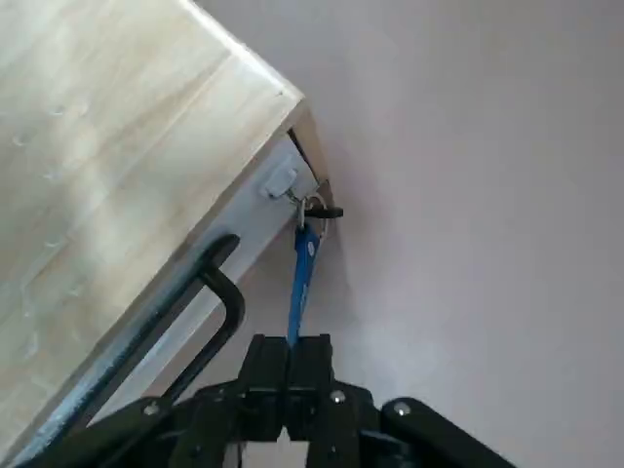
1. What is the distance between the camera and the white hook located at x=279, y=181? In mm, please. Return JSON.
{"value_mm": 185}
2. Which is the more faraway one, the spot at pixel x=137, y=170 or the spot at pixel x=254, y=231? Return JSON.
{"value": "spot at pixel x=254, y=231"}
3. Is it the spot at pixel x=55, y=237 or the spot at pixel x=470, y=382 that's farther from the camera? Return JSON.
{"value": "spot at pixel x=470, y=382"}
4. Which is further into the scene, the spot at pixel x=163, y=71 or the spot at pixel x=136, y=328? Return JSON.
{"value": "spot at pixel x=136, y=328"}
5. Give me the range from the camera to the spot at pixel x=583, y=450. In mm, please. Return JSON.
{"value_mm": 331}
